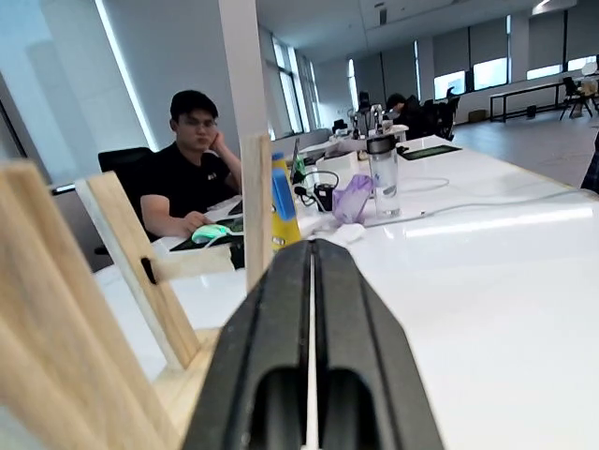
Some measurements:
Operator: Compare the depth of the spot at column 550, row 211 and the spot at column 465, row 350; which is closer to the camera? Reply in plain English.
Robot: Out of the spot at column 550, row 211 and the spot at column 465, row 350, closest to the camera is the spot at column 465, row 350.
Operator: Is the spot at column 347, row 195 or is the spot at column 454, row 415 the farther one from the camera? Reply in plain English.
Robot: Looking at the spot at column 347, row 195 and the spot at column 454, row 415, the one further back is the spot at column 347, row 195.
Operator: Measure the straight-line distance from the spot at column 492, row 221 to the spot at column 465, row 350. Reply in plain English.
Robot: The actual distance between the spot at column 492, row 221 and the spot at column 465, row 350 is close to 13.6 inches.
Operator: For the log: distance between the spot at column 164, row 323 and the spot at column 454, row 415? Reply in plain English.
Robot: The spot at column 164, row 323 and the spot at column 454, row 415 are 10.5 inches apart.
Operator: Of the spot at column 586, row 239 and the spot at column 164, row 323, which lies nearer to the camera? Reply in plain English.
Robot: Between the spot at column 164, row 323 and the spot at column 586, row 239, the nearer to the camera turns out to be the spot at column 164, row 323.
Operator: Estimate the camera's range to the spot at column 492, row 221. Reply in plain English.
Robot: The picture puts the spot at column 492, row 221 at a depth of 20.7 inches.
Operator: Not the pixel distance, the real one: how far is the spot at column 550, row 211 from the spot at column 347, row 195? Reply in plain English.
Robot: Going straight from the spot at column 550, row 211 to the spot at column 347, row 195 covers 14.7 inches.
